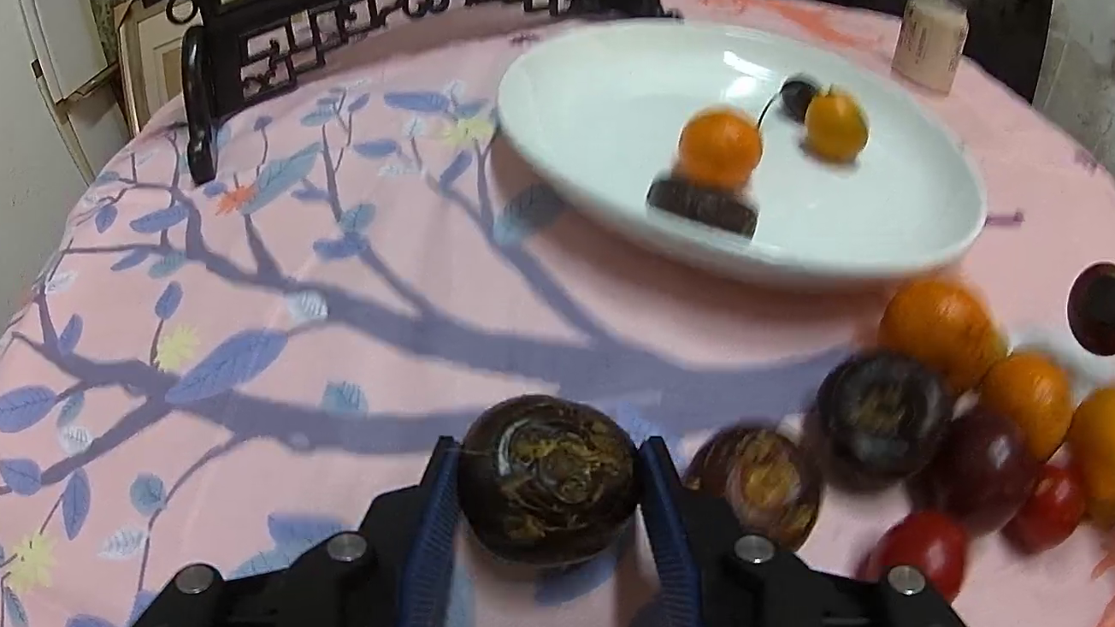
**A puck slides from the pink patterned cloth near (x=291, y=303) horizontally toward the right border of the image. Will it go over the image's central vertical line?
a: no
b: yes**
b

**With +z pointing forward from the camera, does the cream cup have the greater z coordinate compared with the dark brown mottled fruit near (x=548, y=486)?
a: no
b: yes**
b

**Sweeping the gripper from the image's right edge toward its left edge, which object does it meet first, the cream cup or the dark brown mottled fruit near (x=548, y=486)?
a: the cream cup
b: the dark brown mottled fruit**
a

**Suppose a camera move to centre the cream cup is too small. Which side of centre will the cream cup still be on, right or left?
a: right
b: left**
a

